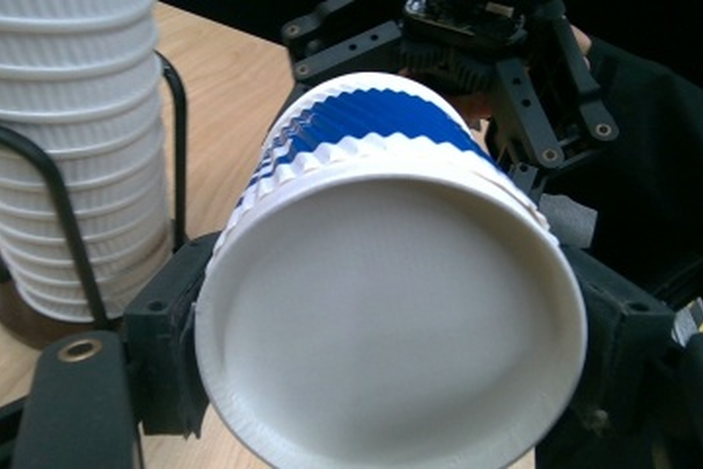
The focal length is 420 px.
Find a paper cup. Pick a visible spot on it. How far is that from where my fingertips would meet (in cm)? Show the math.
Where the fingertips would meet: at (367, 258), depth ≈ 11.2 cm
Paper cup: at (393, 327), depth ≈ 7.2 cm
Forward = object depth − fingertip depth = 7.2 − 11.2 = -4.0 cm
Right of the fingertips ≈ 0.1 cm
Down from the fingertips ≈ 0.9 cm
Total distance = √(forward² + right² + down²) = √((-4.0)² + 0.1² + 0.9²) = 4.1 cm
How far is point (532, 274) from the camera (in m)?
0.068
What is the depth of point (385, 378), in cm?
7.4
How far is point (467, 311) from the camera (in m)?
0.070
